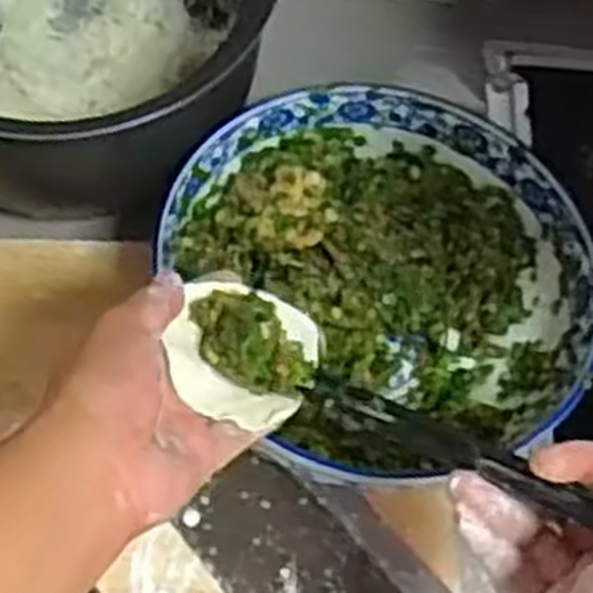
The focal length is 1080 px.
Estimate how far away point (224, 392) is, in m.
0.461
